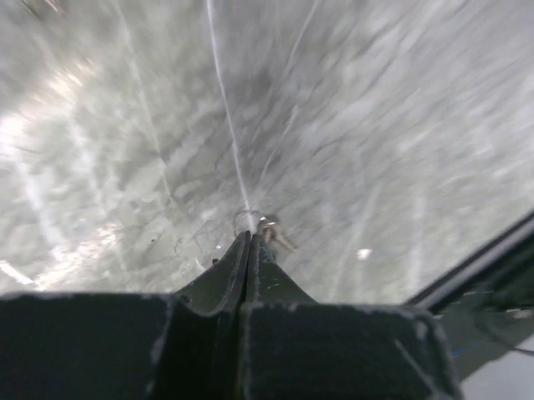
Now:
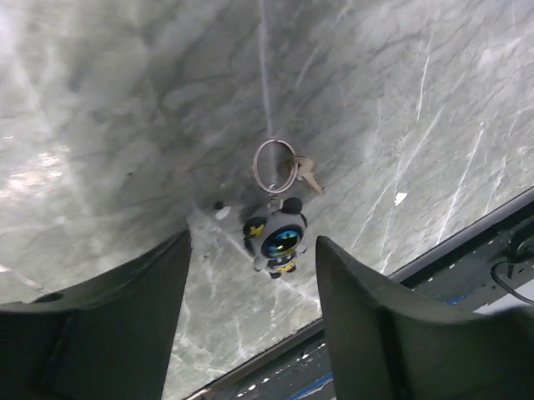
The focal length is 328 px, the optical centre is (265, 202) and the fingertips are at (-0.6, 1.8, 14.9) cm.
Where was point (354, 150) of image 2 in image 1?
[314, 217]
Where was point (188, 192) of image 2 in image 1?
[192, 252]
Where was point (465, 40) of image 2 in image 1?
[380, 138]
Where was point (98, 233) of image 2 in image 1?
[130, 284]
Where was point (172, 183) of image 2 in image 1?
[181, 246]
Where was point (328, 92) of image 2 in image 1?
[285, 179]
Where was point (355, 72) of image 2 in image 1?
[302, 164]
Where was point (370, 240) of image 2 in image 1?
[346, 291]
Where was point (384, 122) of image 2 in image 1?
[334, 196]
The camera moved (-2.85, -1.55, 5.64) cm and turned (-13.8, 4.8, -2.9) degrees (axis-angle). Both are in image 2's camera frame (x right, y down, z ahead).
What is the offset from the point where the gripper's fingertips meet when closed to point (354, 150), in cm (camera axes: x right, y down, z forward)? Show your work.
Match in image 1: (314, 217)
Lens distortion: small
Corrected for the turn = (314, 217) rotated by (13.8, -4.8, 2.9) degrees = (288, 139)
Disparity in x = 288 - 354 = -66 px
Pixels from centre = 288 - 265 = 23 px
Depth = (focal length × move right - pixels from centre × move ahead) / disparity = (328 × (-2.85) - 23 × 5.64) / (-66) = (-934.8 - 129.72) / (-66) = -1064.52 / (-66) = 16.1 cm
Right of the camera = (x - centre x) × depth / focal length = (354 - 265) × 16.1 / 328 = 4.4 cm
Down from the camera = (y - centre y) × depth / focal length = (150 - 202) × 16.1 / 328 = -2.6 cm
Offset = (right, down, depth) - fingertips = (4.4, -2.6, 16.1) - (-0.6, 1.8, 14.9) = (5.0, -4.4, 1.2) cm
Is that point where the fingertips would close? no
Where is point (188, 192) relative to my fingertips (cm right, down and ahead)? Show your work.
Match in image 1: (192, 252)
Lens distortion: small
Corrected for the turn = (192, 252) rotated by (13.8, -4.8, 2.9) degrees = (163, 168)
Disparity in x = 163 - 188 = -25 px
Pixels from centre = 163 - 265 = -102 px
Depth = (focal length × move right - pixels from centre × move ahead) / disparity = (328 × (-2.85) - (-102) × 5.64) / (-25) = (-934.8 - (-575.28)) / (-25) = -359.52 / (-25) = 14.4 cm
Right of the camera = (x - centre x) × depth / focal length = (188 - 265) × 14.4 / 328 = -3.4 cm
Down from the camera = (y - centre y) × depth / focal length = (192 - 202) × 14.4 / 328 = -0.4 cm
Offset = (right, down, depth) - fingertips = (-3.4, -0.4, 14.4) - (-0.6, 1.8, 14.9) = (-2.8, -2.2, -0.5) cm
Is that point where the fingertips would close? maybe
